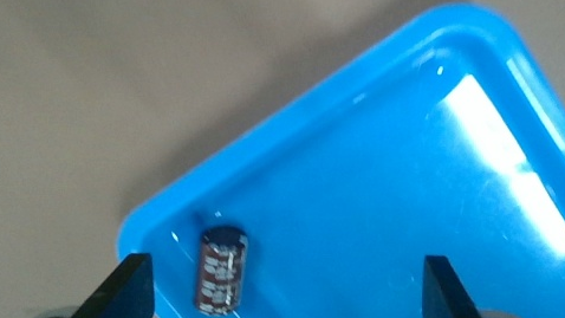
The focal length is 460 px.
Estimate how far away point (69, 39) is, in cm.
27.7
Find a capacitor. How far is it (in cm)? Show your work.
Position in the image: (222, 270)
Endpoints: (217, 314), (226, 226)
Size in pixels = √((226 - 217)² + (314 - 226)²) = 88 px
Actual size ≈ 5.2 cm
Distance from the camera = focal length × actual size / size in pixels = 460 × 5.2 / 88 = 27.2 cm
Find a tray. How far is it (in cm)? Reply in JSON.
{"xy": [409, 207], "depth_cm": 28.2}
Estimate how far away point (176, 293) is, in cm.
28.6
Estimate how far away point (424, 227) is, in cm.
28.5
